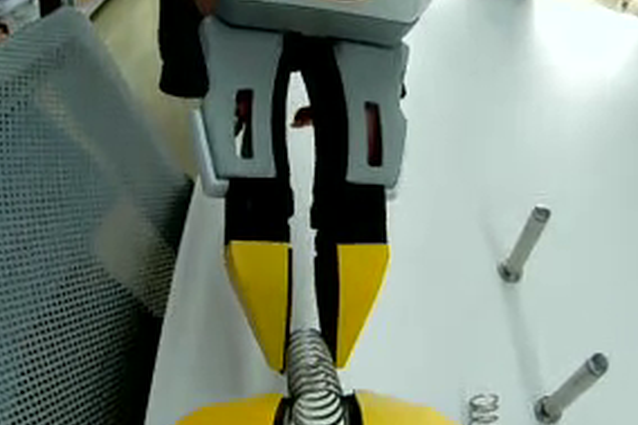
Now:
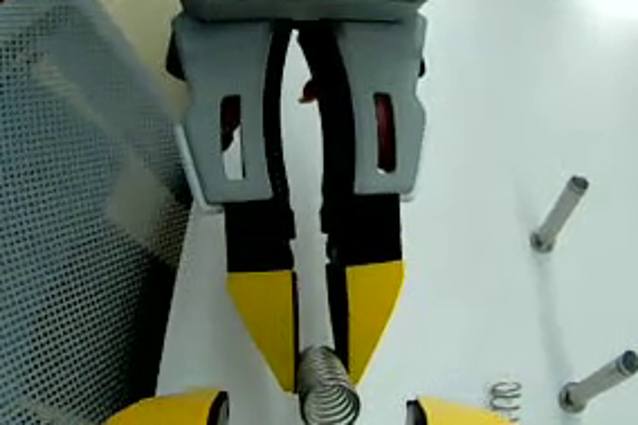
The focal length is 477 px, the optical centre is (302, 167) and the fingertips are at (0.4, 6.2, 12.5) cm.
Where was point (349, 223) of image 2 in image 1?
[341, 208]
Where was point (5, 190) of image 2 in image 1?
[11, 207]
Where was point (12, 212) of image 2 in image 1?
[14, 229]
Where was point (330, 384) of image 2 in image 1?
[317, 371]
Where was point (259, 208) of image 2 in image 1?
[264, 185]
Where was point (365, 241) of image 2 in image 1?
[355, 224]
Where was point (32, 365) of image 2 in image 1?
[22, 382]
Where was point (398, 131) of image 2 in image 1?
[384, 135]
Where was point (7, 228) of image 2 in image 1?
[8, 243]
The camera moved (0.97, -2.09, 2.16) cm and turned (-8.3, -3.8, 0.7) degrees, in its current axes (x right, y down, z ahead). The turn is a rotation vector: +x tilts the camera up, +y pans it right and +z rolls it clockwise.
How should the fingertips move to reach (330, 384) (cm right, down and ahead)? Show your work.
Same point in image 1: (317, 371)
Lens distortion: noticeable, but triangulation still works here
Without the rotation = (317, 371) rotated by (8.3, 3.8, -0.7) degrees = (349, 294)
Disparity in y = 294 - 384 = -90 px
Pixels from centre = 294 - 167 = 127 px
Depth = (focal length × move down - pixels from centre × move ahead) / disparity = (477 × (-2.09) - 127 × 2.16) / (-90) = (-996.93 - 274.32) / (-90) = -1271.25 / (-90) = 14.1 cm
Right of the camera ≈ 0.9 cm
Down from the camera ≈ 6.9 cm
Offset = (right, down, depth) - fingertips = (0.9, 6.9, 14.1) - (0.4, 6.2, 12.5) = (0.5, 0.7, 1.6) cm
If I closed now, would that point be between the fingertips? no
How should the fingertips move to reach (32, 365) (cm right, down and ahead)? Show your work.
Same point in image 1: (22, 382)
Lens distortion: noticeable, but triangulation still works here
Without the rotation = (22, 382) rotated by (8.3, 3.8, -0.7) degrees = (78, 301)
Disparity in y = 301 - 365 = -64 px
Pixels from centre = 301 - 167 = 134 px
Depth = (focal length × move down - pixels from centre × move ahead) / disparity = (477 × (-2.09) - 134 × 2.16) / (-64) = (-996.93 - 289.44) / (-64) = -1286.37 / (-64) = 20.1 cm
Right of the camera ≈ -13.8 cm
Down from the camera ≈ 10.1 cm
Offset = (right, down, depth) - fingertips = (-13.8, 10.1, 20.1) - (0.4, 6.2, 12.5) = (-14.2, 3.9, 7.6) cm
If I closed now, would that point be between the fingertips? no
